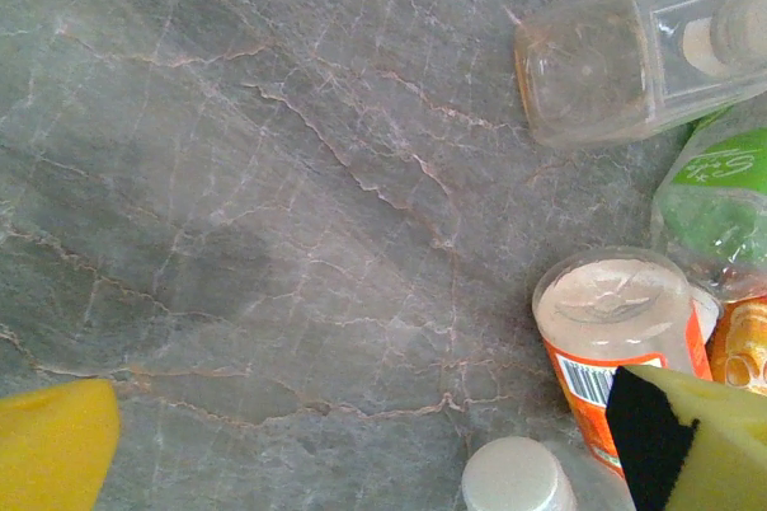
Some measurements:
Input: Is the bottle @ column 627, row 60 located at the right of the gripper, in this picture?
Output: yep
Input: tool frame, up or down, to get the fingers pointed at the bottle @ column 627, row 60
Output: The gripper should go up.
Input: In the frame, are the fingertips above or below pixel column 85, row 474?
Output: The fingertips appear above pixel column 85, row 474 in the frame.
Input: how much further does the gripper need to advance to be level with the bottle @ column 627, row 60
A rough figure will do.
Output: Estimated 11 centimeters.
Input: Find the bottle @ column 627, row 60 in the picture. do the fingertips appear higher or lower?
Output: The fingertips are lower in the picture.
